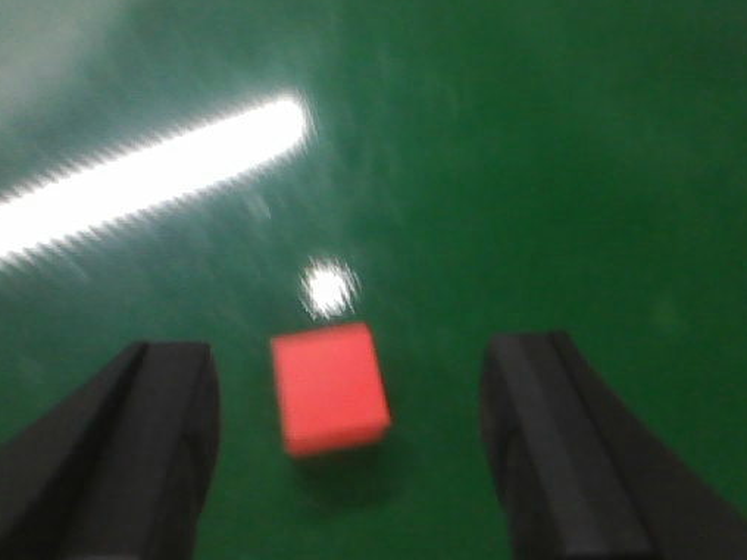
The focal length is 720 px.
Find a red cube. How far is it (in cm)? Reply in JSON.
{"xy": [328, 381], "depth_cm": 26.0}
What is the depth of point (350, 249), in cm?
32.4
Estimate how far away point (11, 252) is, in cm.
31.2
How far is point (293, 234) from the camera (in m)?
0.326
